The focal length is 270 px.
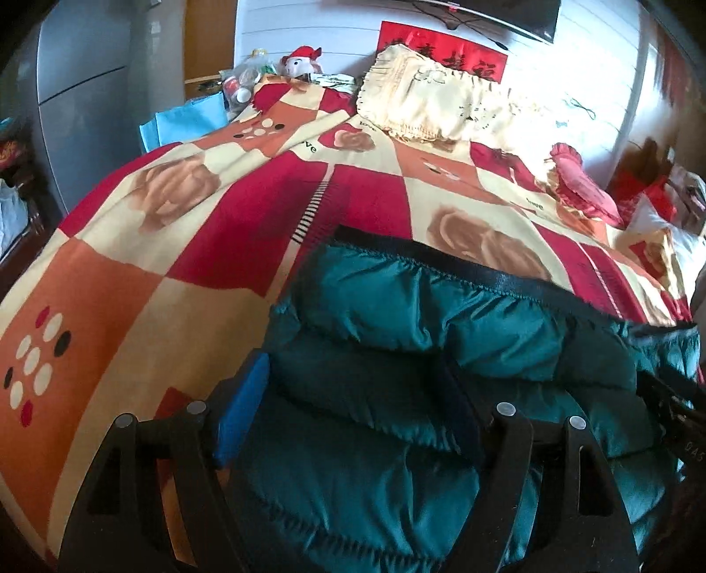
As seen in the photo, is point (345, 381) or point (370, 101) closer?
point (345, 381)

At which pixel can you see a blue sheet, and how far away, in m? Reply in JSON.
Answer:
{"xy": [185, 123], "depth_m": 0.593}

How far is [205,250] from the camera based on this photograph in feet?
0.870

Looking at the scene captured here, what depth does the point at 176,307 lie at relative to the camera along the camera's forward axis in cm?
21.3

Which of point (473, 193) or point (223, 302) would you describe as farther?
point (473, 193)

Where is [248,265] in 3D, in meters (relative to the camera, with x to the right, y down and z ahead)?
(-0.099, -0.023, 0.255)

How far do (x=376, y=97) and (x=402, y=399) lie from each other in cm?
83.6

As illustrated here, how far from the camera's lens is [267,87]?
63.4 cm

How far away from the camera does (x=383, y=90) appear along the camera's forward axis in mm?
657

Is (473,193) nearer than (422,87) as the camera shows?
Yes

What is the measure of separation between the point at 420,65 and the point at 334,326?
97.5cm

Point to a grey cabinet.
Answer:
(79,88)

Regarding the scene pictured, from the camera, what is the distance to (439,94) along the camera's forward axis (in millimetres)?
676

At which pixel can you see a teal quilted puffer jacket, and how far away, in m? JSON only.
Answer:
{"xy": [485, 318], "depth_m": 0.098}

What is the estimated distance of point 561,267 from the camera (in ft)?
1.058

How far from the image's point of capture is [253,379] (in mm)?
87

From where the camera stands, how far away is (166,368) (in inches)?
6.83

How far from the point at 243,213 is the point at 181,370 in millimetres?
208

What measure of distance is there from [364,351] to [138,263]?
28.4 cm

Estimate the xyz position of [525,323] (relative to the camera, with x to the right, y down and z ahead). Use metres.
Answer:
(0.075, 0.015, 0.098)
